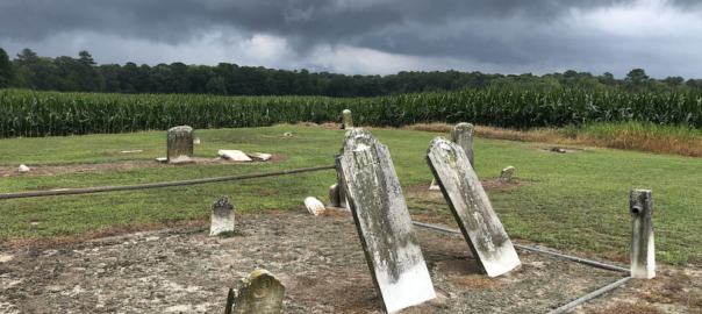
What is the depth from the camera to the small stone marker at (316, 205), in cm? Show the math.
Edge pixels: (305, 198), (323, 213)
Actual size across the line of sight ≈ 31.1 cm
Size in the image = √((323 - 305)² + (213 - 198)²) = 23 px
Focal length ≈ 490 px
Depth = focal length · actual size / size in the image = 490 · 31.1 / 23 = 662.6 cm
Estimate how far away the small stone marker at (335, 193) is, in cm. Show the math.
Edge pixels: (332, 183), (334, 207)
Actual size across the line of sight ≈ 33.1 cm
Size in the image = √((334 - 332)² + (207 - 183)²) = 24 px
Depth = focal length · actual size / size in the image = 490 · 33.1 / 24 = 675.8 cm
